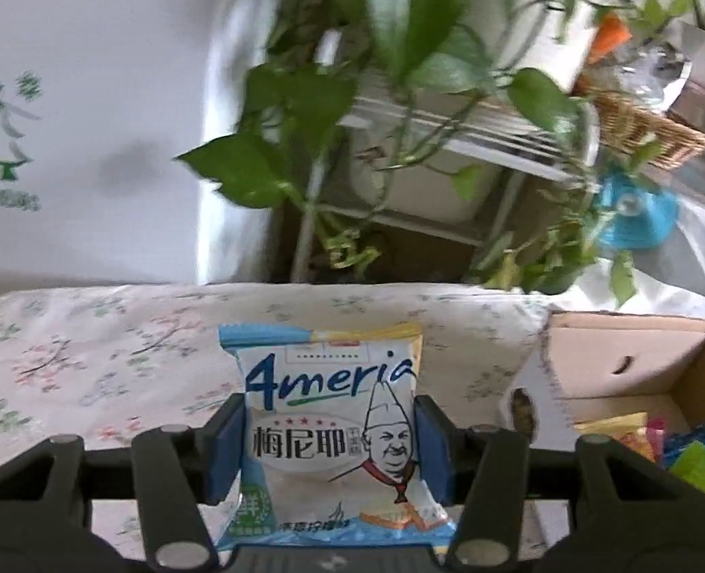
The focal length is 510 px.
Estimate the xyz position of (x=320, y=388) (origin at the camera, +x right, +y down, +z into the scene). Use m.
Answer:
(-0.009, 0.030, 0.146)

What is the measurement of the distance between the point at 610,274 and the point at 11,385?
22.33 inches

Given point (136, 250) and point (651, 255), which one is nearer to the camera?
point (136, 250)

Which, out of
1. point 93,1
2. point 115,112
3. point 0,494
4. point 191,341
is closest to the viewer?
point 0,494

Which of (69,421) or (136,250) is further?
(136,250)

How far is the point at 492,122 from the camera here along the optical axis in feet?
1.291

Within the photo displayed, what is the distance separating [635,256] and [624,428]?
0.272 m

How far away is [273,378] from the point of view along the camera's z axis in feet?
0.482

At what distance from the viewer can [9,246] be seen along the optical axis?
394 millimetres

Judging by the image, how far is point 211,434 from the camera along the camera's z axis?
0.108 metres

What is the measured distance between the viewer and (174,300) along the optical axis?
0.391 meters

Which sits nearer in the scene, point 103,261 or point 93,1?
point 93,1

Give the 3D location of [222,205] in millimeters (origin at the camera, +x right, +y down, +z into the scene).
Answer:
(-106, -67, 405)

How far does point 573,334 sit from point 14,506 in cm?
31.9

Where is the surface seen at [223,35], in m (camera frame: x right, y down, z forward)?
(-0.081, -0.161, 0.291)

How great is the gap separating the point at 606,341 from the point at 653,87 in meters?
0.372

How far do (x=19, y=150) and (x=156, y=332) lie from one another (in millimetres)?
189

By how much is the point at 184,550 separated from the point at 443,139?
0.319m

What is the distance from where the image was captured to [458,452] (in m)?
0.104

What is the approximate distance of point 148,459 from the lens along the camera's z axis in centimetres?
8.5

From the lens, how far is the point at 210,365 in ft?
1.124

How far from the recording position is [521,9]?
27.9 cm

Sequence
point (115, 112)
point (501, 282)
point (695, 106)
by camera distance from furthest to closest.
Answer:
point (695, 106)
point (501, 282)
point (115, 112)
